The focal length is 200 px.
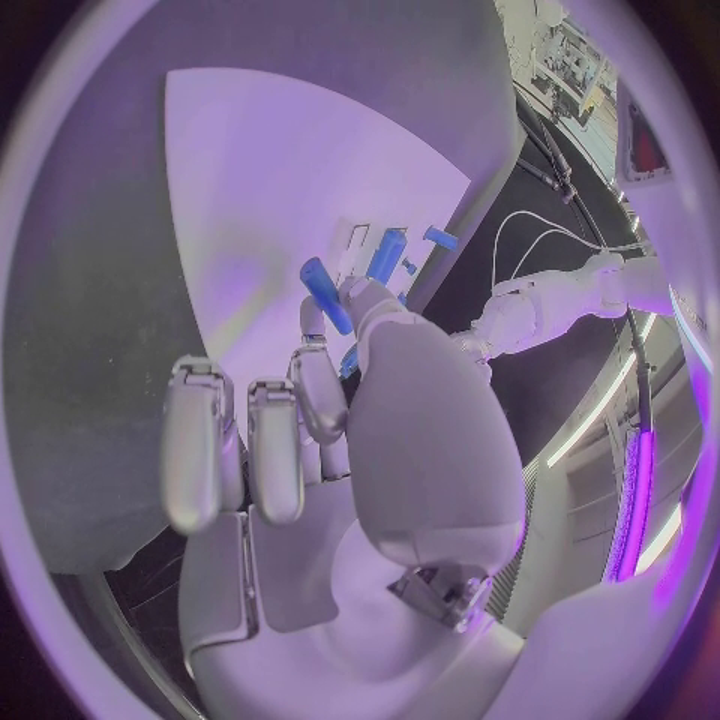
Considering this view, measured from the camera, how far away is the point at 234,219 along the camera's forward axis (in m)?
0.083

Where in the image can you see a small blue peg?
[324,294]

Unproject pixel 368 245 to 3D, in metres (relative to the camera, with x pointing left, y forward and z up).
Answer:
(-0.014, 0.168, 0.081)

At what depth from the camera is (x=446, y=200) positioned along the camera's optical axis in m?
0.244

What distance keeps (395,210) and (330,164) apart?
0.099 meters

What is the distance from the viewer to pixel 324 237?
0.460 ft

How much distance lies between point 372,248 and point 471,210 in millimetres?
399

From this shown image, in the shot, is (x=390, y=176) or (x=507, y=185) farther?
(x=507, y=185)

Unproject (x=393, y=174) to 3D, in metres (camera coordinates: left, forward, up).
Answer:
(-0.035, 0.142, 0.124)

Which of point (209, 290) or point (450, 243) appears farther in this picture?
point (450, 243)

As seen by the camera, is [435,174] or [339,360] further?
[339,360]

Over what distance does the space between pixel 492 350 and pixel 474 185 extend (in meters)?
0.258

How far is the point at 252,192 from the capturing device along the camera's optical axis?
3.16 inches

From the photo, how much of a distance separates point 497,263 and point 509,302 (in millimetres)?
429

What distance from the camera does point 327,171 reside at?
0.102 meters

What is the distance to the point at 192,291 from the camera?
89mm

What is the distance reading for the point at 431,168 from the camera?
0.170 m

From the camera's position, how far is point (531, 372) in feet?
2.476
